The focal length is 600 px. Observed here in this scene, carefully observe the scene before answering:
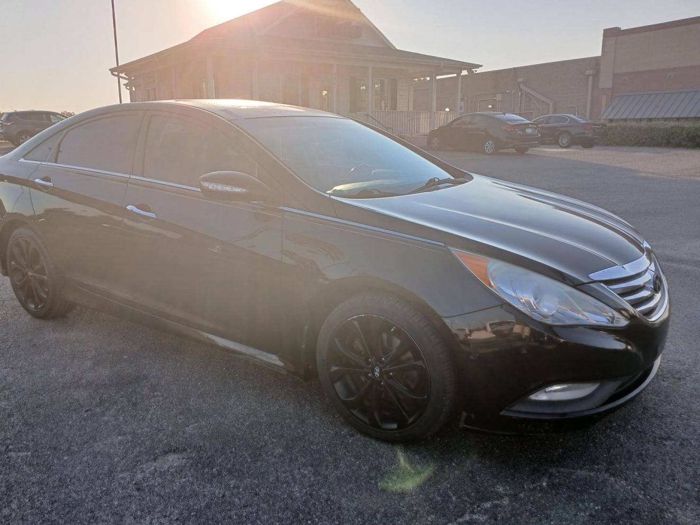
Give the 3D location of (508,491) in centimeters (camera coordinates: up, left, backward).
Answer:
(-93, -64, -241)

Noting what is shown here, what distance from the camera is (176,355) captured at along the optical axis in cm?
377

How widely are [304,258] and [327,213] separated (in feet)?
0.78

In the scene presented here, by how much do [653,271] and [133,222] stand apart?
280 centimetres

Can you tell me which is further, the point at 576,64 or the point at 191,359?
the point at 576,64

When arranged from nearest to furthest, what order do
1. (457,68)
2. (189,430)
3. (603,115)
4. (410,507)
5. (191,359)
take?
(410,507)
(189,430)
(191,359)
(457,68)
(603,115)

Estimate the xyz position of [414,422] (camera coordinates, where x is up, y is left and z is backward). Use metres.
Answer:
(-0.70, -0.28, -2.61)

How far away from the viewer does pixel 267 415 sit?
3020 mm

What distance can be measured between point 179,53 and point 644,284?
23.3 metres

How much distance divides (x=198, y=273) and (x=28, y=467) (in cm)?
120

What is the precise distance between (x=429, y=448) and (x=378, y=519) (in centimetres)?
56

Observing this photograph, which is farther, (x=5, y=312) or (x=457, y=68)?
(x=457, y=68)

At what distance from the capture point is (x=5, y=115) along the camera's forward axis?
27490 mm

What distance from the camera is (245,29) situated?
24.6m

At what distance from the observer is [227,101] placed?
3.87 metres

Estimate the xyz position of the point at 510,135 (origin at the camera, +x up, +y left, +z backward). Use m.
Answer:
(4.34, -5.46, -20.50)

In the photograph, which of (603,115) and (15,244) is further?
(603,115)

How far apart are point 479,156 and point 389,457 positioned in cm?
1870

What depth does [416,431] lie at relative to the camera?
2620mm

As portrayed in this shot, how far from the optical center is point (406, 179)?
3543mm

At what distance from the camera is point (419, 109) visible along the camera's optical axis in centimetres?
5009

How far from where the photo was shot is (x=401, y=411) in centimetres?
264

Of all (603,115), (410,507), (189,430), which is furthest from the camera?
(603,115)
